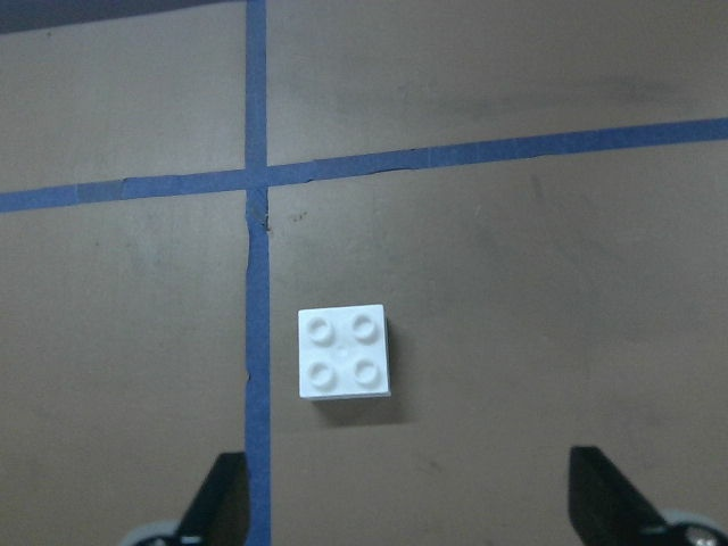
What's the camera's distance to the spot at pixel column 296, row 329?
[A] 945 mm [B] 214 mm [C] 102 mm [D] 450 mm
B
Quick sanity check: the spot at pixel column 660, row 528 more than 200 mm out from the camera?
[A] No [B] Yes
A
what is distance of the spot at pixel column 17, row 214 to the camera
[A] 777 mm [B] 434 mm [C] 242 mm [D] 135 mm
C
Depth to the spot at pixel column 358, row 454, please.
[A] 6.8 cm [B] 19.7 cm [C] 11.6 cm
B
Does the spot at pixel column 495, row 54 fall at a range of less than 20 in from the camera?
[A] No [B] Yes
B
